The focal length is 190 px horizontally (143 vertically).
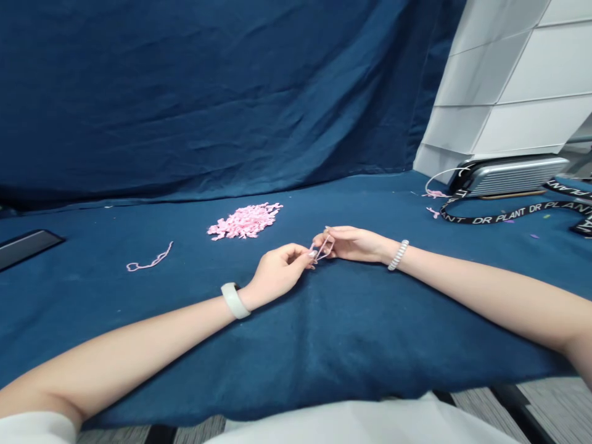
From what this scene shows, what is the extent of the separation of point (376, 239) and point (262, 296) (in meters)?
0.20

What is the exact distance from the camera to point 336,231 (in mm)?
297

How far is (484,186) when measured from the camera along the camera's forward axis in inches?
17.56

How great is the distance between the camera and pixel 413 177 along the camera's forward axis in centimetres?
65.5

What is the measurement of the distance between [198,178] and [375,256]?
0.65 m

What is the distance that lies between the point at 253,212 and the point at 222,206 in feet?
0.48

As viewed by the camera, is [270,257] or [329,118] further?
[329,118]

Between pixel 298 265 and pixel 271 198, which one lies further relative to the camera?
pixel 271 198

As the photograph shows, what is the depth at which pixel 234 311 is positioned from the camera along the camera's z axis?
244mm

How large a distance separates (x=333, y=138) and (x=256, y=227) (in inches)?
16.05

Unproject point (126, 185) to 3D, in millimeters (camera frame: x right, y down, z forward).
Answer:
(-533, -153, 647)

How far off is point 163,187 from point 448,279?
875 mm

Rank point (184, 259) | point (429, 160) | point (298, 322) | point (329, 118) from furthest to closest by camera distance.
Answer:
point (429, 160) > point (329, 118) > point (184, 259) > point (298, 322)

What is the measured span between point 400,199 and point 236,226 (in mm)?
441

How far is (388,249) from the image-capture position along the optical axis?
28.6 centimetres

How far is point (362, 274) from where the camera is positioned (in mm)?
309

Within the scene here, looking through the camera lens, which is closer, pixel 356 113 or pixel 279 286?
pixel 279 286

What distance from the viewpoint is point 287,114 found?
1.745 feet

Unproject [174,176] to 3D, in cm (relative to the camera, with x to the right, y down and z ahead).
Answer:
(-39.4, -19.7, 65.9)

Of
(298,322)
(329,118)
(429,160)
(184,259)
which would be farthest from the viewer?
(429,160)

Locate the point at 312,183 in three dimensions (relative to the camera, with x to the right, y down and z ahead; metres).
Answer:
(0.059, -0.179, 0.672)

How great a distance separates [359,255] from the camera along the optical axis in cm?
32.1

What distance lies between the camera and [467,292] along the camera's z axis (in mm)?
224
